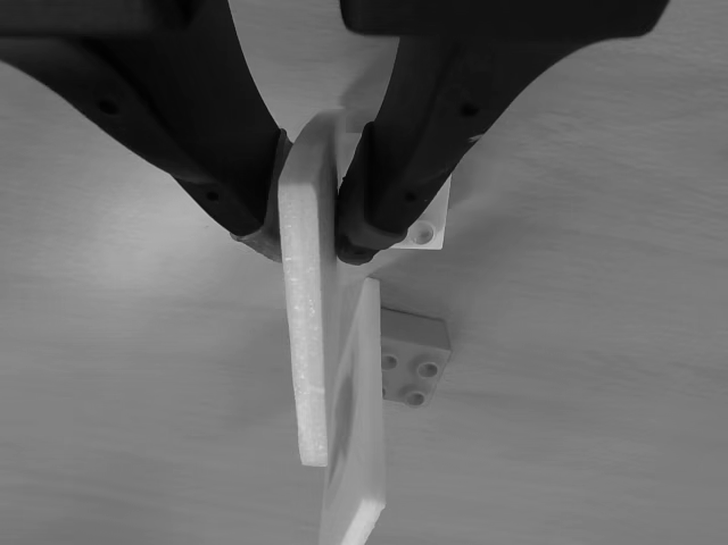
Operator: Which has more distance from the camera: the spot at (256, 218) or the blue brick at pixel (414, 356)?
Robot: blue brick at pixel (414, 356)
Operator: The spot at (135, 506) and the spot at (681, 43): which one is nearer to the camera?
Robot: spot at (681, 43)
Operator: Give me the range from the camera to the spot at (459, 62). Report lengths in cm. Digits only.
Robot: 7.1
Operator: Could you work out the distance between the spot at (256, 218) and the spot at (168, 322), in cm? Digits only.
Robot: 9.8
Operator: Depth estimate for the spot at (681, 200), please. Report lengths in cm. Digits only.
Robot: 15.1
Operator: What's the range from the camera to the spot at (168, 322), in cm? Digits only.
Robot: 18.9
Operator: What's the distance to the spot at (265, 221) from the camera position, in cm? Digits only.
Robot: 12.2
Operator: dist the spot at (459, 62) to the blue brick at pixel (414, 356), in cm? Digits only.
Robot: 11.3
